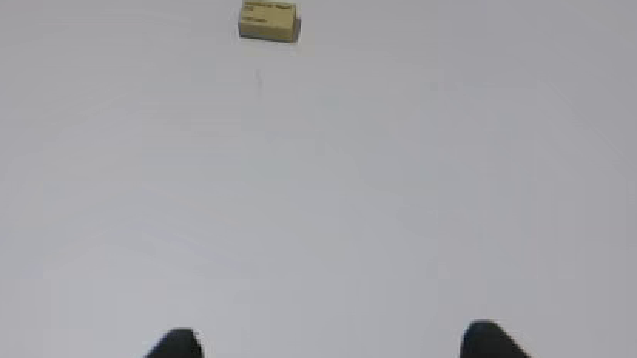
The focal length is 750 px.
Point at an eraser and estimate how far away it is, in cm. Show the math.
Location: (266, 19)
Endpoints: (239, 16), (296, 23)
Size in the image = √((296 - 239)² + (23 - 16)²) = 57 px
Actual size ≈ 3.3 cm
Depth = focal length · actual size / size in the image = 750 · 3.3 / 57 = 43.4 cm
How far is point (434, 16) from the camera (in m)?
0.451
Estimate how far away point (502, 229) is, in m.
0.378
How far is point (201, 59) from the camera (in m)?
0.430
